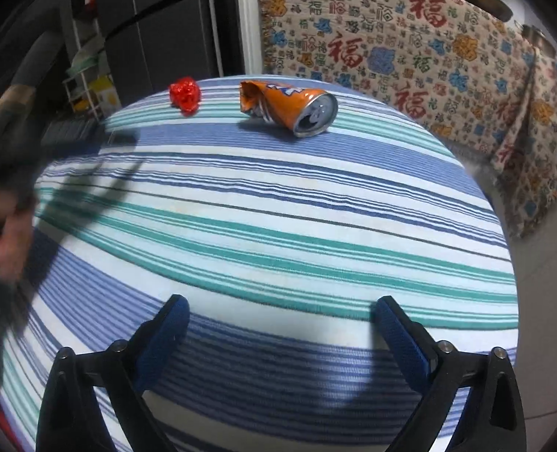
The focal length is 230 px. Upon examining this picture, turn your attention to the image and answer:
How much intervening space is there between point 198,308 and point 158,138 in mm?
208

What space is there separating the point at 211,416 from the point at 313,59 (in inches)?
33.83

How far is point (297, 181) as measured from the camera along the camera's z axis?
0.162 metres

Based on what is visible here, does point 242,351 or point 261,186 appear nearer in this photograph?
point 242,351

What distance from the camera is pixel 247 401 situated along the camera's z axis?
76 millimetres

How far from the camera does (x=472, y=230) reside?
0.433ft

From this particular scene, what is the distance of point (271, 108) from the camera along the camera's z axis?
0.584 ft

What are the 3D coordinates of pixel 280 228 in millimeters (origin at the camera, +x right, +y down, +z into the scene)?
(1, 1, 136)

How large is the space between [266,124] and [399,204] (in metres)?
0.154

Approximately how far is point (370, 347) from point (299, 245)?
0.222ft

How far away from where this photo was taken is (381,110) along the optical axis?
0.258m

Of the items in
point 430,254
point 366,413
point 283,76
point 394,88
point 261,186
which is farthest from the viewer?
point 394,88

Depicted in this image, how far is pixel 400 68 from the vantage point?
0.509m

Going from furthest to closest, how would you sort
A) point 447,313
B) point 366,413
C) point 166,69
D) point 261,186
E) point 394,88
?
point 166,69, point 394,88, point 261,186, point 447,313, point 366,413

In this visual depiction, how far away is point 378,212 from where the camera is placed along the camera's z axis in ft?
0.469

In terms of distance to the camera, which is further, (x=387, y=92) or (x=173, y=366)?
(x=387, y=92)

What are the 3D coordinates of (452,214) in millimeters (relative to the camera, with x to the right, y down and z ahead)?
(139, -11, 142)

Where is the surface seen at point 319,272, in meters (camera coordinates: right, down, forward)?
(0.022, 0.024, 0.117)

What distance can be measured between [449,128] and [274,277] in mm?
834

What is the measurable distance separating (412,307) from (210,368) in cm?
10.7

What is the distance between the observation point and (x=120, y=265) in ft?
0.389

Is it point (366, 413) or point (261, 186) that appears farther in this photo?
point (261, 186)

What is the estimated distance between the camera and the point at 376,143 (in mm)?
200
